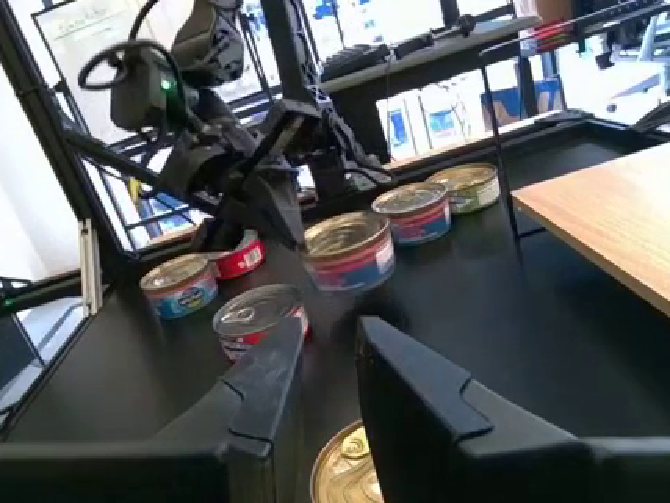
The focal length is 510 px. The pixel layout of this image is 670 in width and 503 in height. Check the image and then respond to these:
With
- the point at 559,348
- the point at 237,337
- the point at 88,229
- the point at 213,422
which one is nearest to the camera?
the point at 213,422

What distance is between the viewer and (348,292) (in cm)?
48.6

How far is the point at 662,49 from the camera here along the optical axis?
8.729 ft

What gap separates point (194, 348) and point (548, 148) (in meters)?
0.546

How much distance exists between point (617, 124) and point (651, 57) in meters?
2.495

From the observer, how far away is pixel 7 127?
2.562 metres

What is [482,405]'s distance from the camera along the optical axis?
7.0 cm

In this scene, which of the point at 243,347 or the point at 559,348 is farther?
the point at 243,347

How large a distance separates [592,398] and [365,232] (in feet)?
0.811

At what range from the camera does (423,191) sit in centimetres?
59.6

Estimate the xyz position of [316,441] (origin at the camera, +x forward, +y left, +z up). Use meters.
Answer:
(0.336, 0.012, -0.125)

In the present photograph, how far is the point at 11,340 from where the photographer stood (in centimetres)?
216.9

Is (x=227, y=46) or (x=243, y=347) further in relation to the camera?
(x=227, y=46)

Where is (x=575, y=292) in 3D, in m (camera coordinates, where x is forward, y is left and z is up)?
(0.408, -0.183, -0.031)

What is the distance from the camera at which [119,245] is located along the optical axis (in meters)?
0.737

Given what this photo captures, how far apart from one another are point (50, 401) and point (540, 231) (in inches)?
20.18

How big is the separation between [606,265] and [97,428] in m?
0.413

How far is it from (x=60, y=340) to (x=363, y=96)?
0.615 m

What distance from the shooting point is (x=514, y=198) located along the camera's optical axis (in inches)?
19.53

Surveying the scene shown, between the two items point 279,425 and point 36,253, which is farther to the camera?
point 36,253

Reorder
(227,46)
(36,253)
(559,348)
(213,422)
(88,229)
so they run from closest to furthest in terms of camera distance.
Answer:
(213,422)
(559,348)
(227,46)
(88,229)
(36,253)

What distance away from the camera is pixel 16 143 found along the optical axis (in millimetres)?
2597

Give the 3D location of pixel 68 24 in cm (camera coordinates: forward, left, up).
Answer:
(256.5, 140.9, 119.9)
